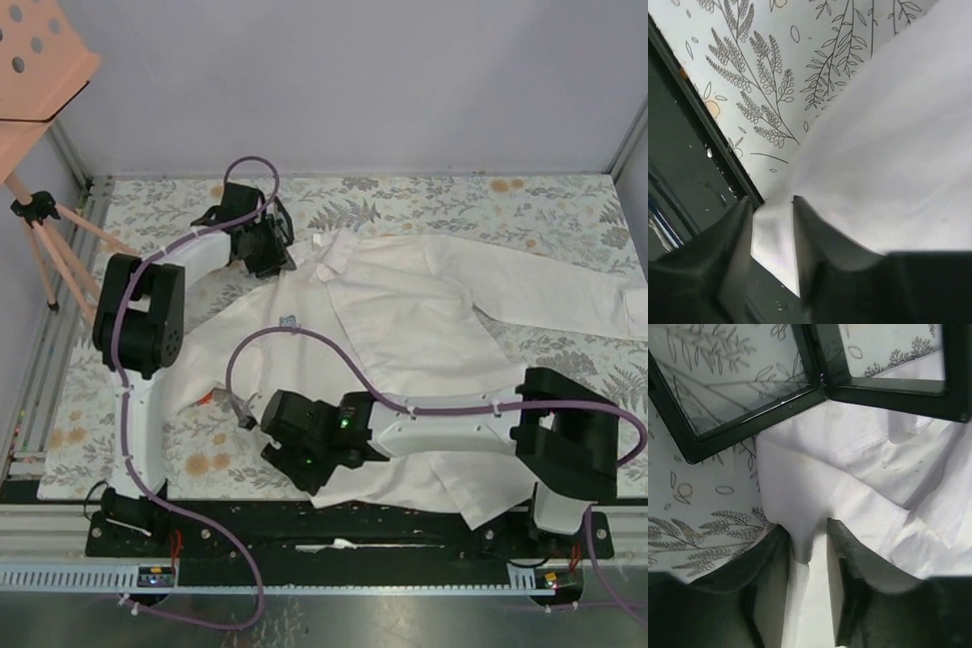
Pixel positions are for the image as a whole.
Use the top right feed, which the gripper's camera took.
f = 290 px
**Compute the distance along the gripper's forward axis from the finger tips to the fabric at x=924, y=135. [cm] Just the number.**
2.4

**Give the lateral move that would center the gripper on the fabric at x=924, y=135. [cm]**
7.7 to the right

